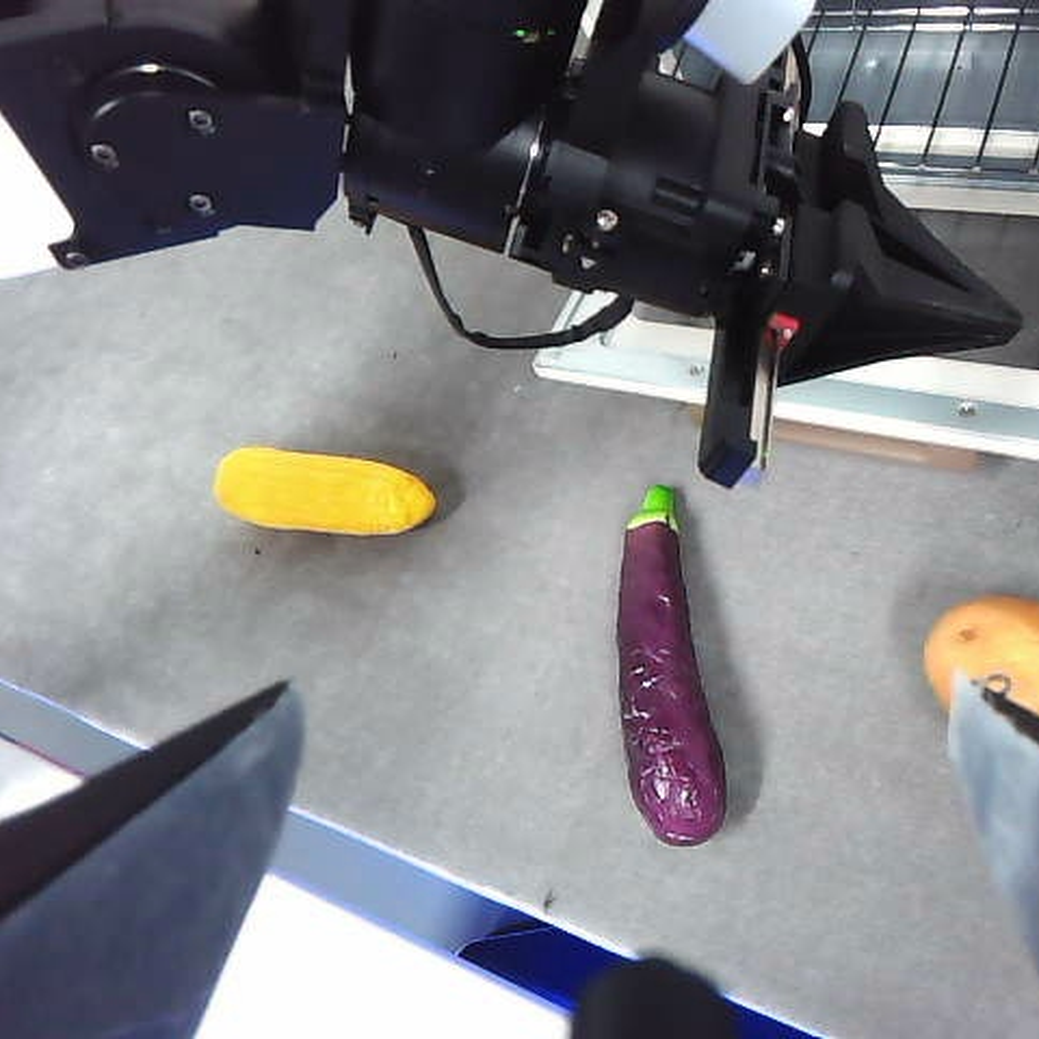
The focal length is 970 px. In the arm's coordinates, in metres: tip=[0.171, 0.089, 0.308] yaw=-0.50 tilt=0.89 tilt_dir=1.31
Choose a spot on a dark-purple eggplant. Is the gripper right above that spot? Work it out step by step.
Dark-purple eggplant: at (665, 674)
Where the gripper would land: (835, 925)
Gap right in the image ≈ -0.059 m
Gap up in the image ≈ 0.094 m
Image right, in the arm's axes = (cos(yaw), sin(yaw)) = (cos(-0.50), sin(-0.50)) = (0.878, -0.479)
Image up, in the arm's axes = (-sin(yaw), cos(yaw)) = (0.479, 0.878)
Move = gap right × image right + gap up × image up = -0.059 × (0.878, -0.479) + 0.094 × (0.479, 0.878) = (-0.007, 0.111) m
Goal = tip + move = (0.171, 0.089) + (-0.007, 0.111) = (0.164, 0.200) m
Distance to move = √((-0.007)² + 0.111²) = 0.111 m
Lined up (within 0.02 m)? 0.111 ≥ 0.02, so no
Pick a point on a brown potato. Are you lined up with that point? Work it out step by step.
Brown potato: at (1033, 674)
Where the gripper would land: (835, 925)
Gap right in the image ≈ 0.082 m
Gap up in the image ≈ 0.077 m
Image right, in the arm's axes = (cos(yaw), sin(yaw)) = (cos(-0.50), sin(-0.50)) = (0.878, -0.479)
Image up, in the arm's axes = (-sin(yaw), cos(yaw)) = (0.479, 0.878)
Move = gap right × image right + gap up × image up = 0.082 × (0.878, -0.479) + 0.077 × (0.479, 0.878) = (0.109, 0.028) m
Goal = tip + move = (0.171, 0.089) + (0.109, 0.028) = (0.280, 0.117) m
Distance to move = √(0.109² + 0.028²) = 0.113 m
Lined up (within 0.02 m)? 0.113 ≥ 0.02, so no
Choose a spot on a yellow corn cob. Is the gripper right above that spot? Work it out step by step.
Yellow corn cob: at (323, 490)
Where the gripper would land: (835, 925)
Gap right in the image ≈ -0.242 m
Gap up in the image ≈ 0.206 m
Image right, in the arm's axes = (cos(yaw), sin(yaw)) = (cos(-0.50), sin(-0.50)) = (0.878, -0.479)
Image up, in the arm's axes = (-sin(yaw), cos(yaw)) = (0.479, 0.878)
Move = gap right × image right + gap up × image up = -0.242 × (0.878, -0.479) + 0.206 × (0.479, 0.878) = (-0.114, 0.297) m
Goal = tip + move = (0.171, 0.089) + (-0.114, 0.297) = (0.057, 0.386) m
Distance to move = √((-0.114)² + 0.297²) = 0.318 m
Lined up (within 0.02 m)? 0.318 ≥ 0.02, so no
